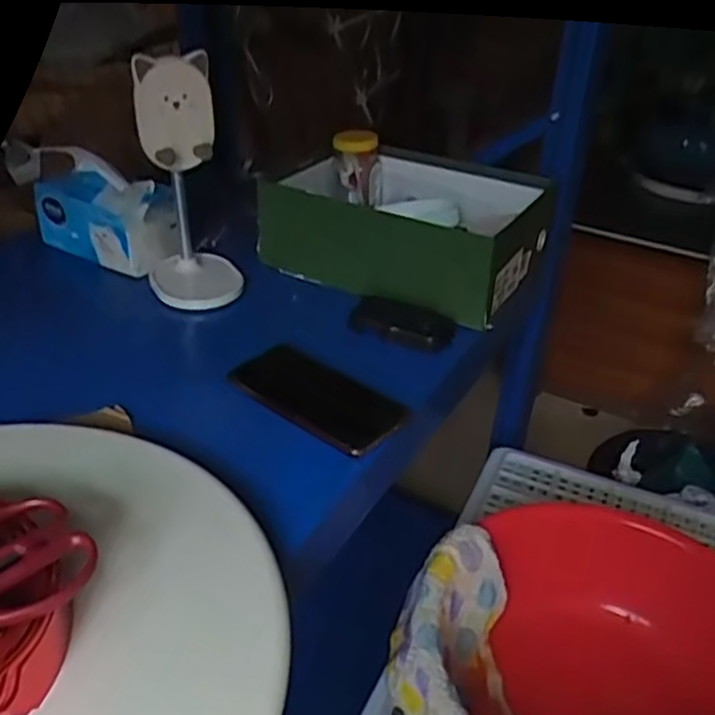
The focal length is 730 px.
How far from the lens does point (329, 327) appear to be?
0.890m

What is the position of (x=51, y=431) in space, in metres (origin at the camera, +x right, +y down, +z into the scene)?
(-0.234, 0.057, 0.562)

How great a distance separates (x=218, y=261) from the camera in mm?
894

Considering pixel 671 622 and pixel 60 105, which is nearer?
pixel 671 622

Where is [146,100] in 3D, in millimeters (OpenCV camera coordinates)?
(-213, -259, 740)

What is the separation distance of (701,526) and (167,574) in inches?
27.06

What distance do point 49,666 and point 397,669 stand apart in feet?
1.056

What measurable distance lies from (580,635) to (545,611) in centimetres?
4.0

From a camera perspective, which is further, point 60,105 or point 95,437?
point 60,105

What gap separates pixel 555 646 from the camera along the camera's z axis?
28.48 inches

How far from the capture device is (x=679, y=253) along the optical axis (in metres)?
1.470

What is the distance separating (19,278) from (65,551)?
0.645 meters

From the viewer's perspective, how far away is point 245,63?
135.2 cm

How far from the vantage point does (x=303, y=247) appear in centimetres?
86.0

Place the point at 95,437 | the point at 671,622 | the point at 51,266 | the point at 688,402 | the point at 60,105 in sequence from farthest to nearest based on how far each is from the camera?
the point at 688,402
the point at 60,105
the point at 51,266
the point at 671,622
the point at 95,437

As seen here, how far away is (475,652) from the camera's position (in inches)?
27.83

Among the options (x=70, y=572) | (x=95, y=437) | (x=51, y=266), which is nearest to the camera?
(x=70, y=572)

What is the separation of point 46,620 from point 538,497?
670 mm

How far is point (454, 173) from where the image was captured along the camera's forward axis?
98.5cm

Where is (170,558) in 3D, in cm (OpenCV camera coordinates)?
(-12.0, 12.9, 47.1)

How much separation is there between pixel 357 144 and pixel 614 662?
694 millimetres

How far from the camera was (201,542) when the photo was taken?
0.477m

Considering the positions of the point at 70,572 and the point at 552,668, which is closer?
the point at 70,572
